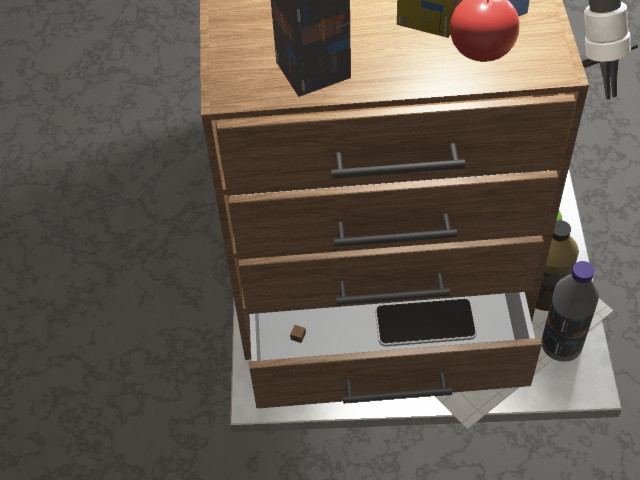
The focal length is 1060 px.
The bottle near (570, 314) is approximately 0.06 m in width.
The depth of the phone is 1.68 m.
